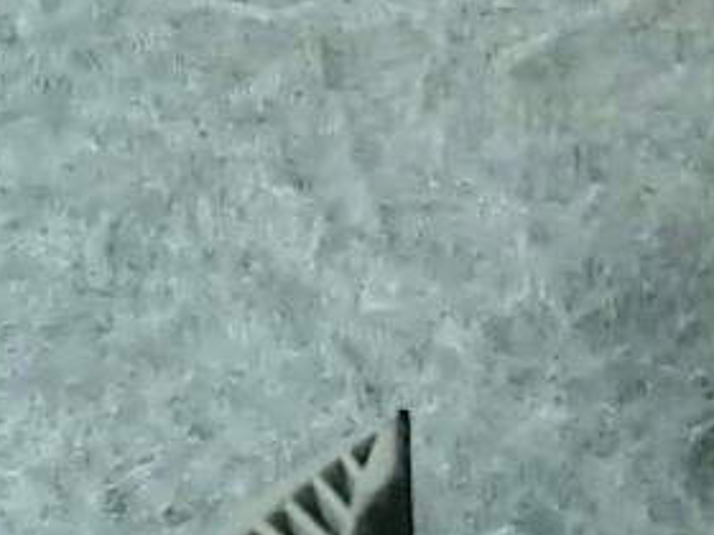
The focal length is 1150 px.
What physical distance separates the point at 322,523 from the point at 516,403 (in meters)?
0.10

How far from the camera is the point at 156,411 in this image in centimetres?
21.9

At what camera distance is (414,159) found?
8.59 inches

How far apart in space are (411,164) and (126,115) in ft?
0.18

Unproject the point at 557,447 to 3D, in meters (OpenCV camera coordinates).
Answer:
(0.036, 0.032, 0.203)

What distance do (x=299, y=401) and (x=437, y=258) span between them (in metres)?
0.04

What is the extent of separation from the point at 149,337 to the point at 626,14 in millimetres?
108

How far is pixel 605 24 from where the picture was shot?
0.707 feet

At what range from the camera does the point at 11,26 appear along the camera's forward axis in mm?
239

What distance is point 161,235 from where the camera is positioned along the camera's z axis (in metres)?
0.23

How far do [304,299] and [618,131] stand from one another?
2.61 inches

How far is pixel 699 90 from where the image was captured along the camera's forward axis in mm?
209

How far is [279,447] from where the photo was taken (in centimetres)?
21.3

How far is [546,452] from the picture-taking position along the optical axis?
203 mm

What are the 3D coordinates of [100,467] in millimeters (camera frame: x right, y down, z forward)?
(-46, 37, 219)

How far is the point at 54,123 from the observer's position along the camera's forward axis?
233 mm

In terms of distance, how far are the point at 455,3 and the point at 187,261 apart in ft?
0.23

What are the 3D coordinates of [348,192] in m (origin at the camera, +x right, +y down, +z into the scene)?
(-0.002, -0.014, 0.220)
